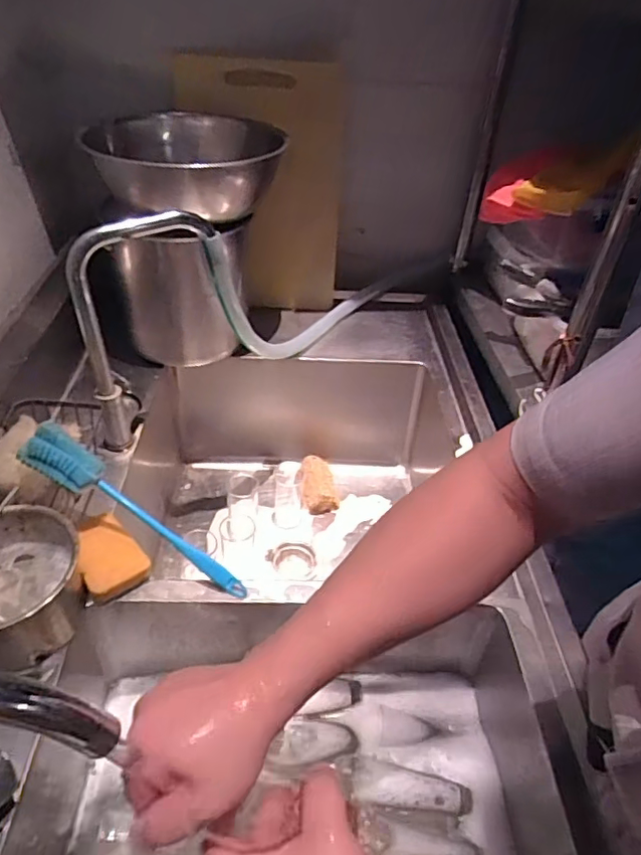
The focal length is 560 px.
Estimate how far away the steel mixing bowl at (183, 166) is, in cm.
93.2
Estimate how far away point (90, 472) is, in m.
0.654
